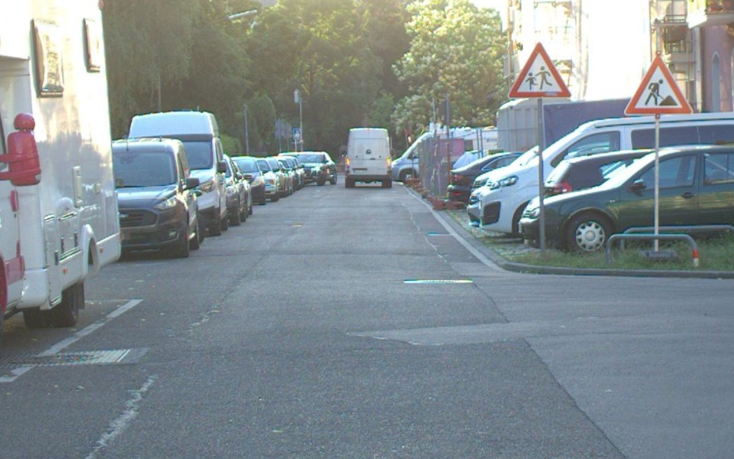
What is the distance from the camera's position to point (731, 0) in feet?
175

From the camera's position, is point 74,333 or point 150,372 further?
point 74,333

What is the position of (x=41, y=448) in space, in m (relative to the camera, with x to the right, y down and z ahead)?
(-1.72, 1.15, 12.60)

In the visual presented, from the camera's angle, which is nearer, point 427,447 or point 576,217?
point 427,447

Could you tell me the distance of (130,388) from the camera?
614 inches

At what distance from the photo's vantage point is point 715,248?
101ft

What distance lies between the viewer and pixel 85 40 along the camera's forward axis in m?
20.3

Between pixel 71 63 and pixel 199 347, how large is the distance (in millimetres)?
2607

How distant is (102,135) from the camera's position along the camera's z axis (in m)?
20.9

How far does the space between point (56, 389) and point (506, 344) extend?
4122 millimetres

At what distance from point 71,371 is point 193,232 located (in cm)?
1802

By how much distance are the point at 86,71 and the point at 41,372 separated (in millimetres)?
4098

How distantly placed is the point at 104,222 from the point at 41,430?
730cm

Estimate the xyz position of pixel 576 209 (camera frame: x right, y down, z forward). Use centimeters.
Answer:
(280, -27, 3176)

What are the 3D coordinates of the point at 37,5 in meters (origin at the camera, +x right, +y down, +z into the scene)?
(-2.47, -1.67, 17.80)

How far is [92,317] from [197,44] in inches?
2310

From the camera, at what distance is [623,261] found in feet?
98.4

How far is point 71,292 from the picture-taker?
1831 centimetres

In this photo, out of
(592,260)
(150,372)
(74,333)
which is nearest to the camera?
(150,372)

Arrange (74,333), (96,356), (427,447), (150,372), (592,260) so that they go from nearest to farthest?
(427,447) → (150,372) → (96,356) → (74,333) → (592,260)

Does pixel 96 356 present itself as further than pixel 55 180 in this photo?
Yes

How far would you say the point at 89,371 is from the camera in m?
16.7

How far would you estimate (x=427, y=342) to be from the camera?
1845 cm
